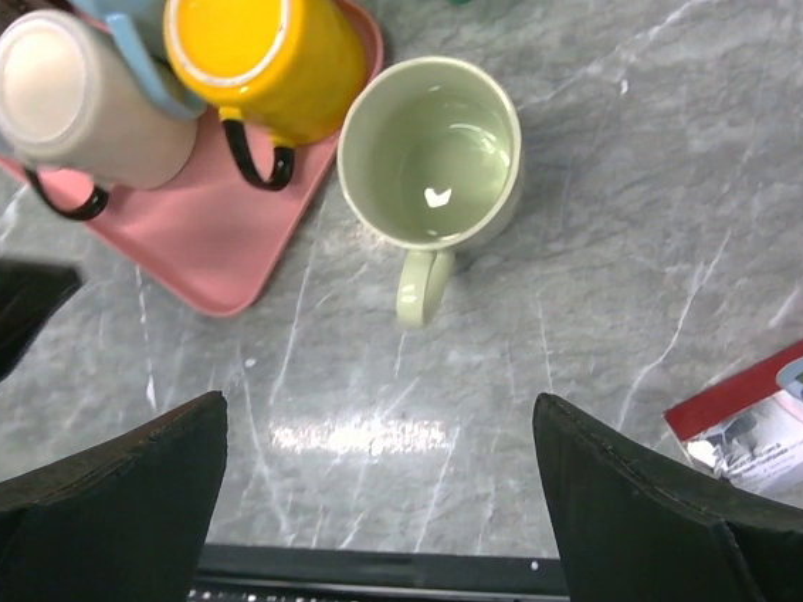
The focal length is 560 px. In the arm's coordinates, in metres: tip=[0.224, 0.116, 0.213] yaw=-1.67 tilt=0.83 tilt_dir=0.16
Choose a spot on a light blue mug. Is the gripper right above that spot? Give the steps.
Light blue mug: at (131, 20)
Going straight down, the gripper lands at: (485, 340)
Gap right in the image: about -0.182 m
Gap up in the image: about 0.178 m
Image right, in the arm's axes = (cos(yaw), sin(yaw)) = (cos(-1.67), sin(-1.67)) = (-0.099, -0.995)
Image up, in the arm's axes = (-sin(yaw), cos(yaw)) = (0.995, -0.099)
Move = gap right * image right + gap up * image up = -0.182 * (-0.099, -0.995) + 0.178 * (0.995, -0.099) = (0.195, 0.163) m
Goal = tip + move = (0.224, 0.116) + (0.195, 0.163) = (0.419, 0.279) m
Distance to move = sqrt(0.195^2 + 0.163^2) = 0.254 m
Lined up (within 0.02 m)? 0.254 >= 0.02, so no
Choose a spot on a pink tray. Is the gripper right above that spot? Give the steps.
Pink tray: at (210, 234)
Going straight down, the gripper lands at: (485, 340)
Gap right in the image: about -0.191 m
Gap up in the image: about 0.070 m
Image right, in the arm's axes = (cos(yaw), sin(yaw)) = (cos(-1.67), sin(-1.67)) = (-0.099, -0.995)
Image up, in the arm's axes = (-sin(yaw), cos(yaw)) = (0.995, -0.099)
Move = gap right * image right + gap up * image up = -0.191 * (-0.099, -0.995) + 0.070 * (0.995, -0.099) = (0.089, 0.183) m
Goal = tip + move = (0.224, 0.116) + (0.089, 0.183) = (0.313, 0.299) m
Distance to move = sqrt(0.089^2 + 0.183^2) = 0.203 m
Lined up (within 0.02 m)? 0.203 >= 0.02, so no
